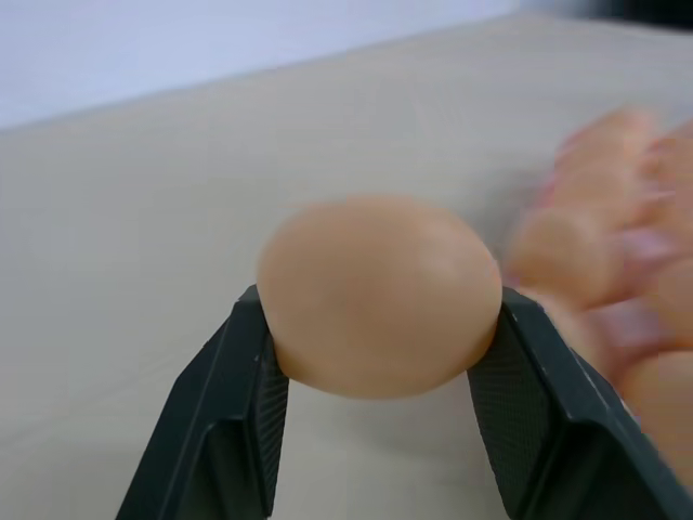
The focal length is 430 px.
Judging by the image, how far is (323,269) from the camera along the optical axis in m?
0.074

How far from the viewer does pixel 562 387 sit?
0.062m

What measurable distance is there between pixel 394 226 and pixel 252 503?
0.052 meters

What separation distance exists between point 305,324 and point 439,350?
23mm

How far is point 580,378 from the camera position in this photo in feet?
0.208

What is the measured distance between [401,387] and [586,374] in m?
0.028

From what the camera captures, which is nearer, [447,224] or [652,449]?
[652,449]

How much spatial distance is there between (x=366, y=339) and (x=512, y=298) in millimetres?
30

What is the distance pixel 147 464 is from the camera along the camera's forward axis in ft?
0.188

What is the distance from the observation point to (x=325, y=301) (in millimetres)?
72

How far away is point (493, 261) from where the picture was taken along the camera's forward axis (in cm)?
8.0

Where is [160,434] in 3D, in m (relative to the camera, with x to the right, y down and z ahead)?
(-0.026, 0.025, 0.060)

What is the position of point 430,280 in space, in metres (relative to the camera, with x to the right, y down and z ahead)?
(0.014, 0.003, 0.072)

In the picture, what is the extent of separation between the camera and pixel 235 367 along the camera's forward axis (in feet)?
0.215

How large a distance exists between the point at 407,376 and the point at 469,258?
2.4 cm

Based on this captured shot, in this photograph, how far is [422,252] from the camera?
0.074 metres

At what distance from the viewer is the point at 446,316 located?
2.82 inches

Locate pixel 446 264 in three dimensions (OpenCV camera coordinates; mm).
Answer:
(18, 1, 74)
